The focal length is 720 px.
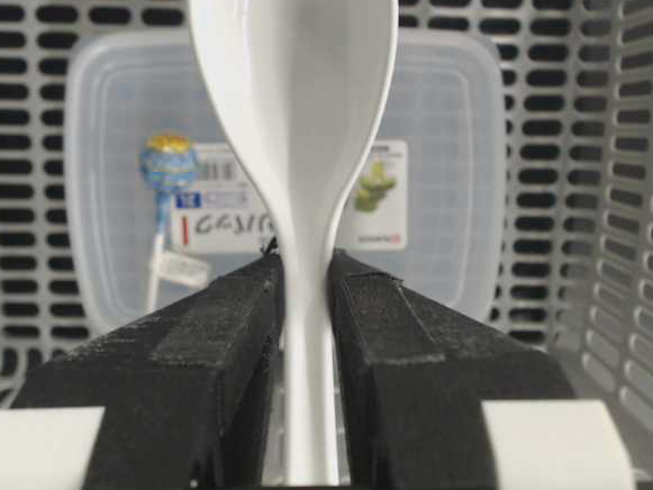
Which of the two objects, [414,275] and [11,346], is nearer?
[414,275]

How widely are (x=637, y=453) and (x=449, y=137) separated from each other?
199 mm

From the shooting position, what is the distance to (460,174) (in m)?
0.348

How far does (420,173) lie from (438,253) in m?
0.041

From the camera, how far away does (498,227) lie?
35.3 cm

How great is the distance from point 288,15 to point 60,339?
322 mm

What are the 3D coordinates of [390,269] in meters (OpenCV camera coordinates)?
(0.032, 0.012, 0.356)

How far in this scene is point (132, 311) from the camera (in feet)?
1.164

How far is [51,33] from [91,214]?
0.126 m

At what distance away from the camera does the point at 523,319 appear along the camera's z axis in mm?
447

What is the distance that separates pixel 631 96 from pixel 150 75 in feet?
0.832

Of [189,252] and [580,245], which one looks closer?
[189,252]

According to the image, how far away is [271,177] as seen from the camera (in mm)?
169

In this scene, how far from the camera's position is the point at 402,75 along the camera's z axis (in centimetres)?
33.7

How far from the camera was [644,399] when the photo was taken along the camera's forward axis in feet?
1.214

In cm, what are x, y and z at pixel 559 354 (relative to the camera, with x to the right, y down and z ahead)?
(14.5, 6.9, 44.8)

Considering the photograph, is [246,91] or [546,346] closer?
[246,91]

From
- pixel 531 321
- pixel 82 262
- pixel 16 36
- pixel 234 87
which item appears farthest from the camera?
pixel 531 321

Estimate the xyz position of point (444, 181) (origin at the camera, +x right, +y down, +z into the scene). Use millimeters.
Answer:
(57, -31, 348)

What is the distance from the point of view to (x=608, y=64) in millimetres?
400

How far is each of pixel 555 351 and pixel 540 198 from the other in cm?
9.7

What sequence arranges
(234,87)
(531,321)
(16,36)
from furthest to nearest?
1. (531,321)
2. (16,36)
3. (234,87)

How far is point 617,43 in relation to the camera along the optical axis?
39.1 cm
